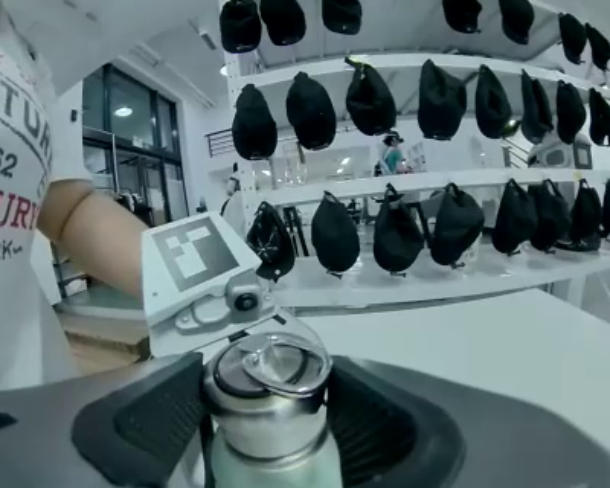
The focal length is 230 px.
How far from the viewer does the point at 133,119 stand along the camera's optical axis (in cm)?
376.1

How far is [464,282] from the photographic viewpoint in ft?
2.457

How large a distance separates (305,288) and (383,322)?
0.469 metres

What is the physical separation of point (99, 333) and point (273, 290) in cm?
165.3

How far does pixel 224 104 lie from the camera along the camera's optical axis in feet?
19.419

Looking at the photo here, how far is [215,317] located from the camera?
0.488 ft

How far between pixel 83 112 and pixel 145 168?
1870mm

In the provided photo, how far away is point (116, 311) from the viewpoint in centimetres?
162.6

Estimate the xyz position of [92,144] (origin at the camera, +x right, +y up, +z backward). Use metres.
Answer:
(-3.593, 1.753, -2.768)

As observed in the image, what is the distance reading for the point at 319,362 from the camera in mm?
91

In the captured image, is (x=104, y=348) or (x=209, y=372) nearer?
(x=209, y=372)

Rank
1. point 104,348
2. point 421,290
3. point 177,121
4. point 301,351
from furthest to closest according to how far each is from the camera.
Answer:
point 177,121, point 104,348, point 421,290, point 301,351

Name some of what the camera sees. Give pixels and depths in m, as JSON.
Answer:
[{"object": "steel lid", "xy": [266, 378], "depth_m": 0.085}]

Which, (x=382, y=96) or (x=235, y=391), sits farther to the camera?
(x=382, y=96)

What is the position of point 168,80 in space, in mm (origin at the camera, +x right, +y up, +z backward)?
(-3172, 4026, -4251)

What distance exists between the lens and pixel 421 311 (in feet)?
1.272

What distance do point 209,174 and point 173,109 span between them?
7.108 feet

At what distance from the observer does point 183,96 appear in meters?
5.100
